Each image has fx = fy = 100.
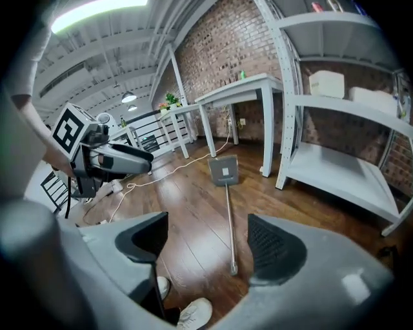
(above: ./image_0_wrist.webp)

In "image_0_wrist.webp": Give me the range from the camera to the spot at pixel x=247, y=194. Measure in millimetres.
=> 657 millimetres
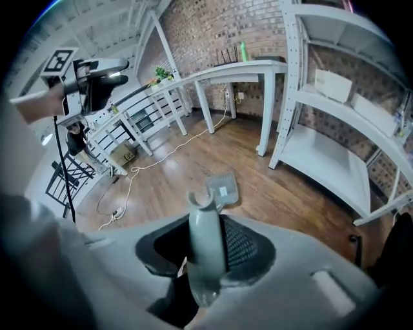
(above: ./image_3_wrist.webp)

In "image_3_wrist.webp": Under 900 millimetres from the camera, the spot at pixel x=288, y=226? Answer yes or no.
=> yes
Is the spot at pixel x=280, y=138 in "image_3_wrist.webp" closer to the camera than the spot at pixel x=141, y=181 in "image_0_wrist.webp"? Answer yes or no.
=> yes
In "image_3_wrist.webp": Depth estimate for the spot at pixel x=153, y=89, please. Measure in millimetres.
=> 1083 millimetres
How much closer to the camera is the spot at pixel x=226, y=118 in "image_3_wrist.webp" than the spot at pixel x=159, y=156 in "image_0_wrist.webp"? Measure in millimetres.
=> 557 millimetres
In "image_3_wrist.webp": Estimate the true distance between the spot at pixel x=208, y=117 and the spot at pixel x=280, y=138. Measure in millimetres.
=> 863 millimetres
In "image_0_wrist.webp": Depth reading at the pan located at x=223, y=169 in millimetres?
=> 817 millimetres
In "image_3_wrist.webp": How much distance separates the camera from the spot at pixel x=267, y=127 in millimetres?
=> 621 millimetres
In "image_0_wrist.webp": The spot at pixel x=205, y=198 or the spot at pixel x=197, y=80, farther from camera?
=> the spot at pixel x=197, y=80
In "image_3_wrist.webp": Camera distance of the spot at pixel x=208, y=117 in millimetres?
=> 1124 millimetres
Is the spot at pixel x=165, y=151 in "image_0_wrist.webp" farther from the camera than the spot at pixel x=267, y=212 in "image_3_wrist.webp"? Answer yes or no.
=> yes
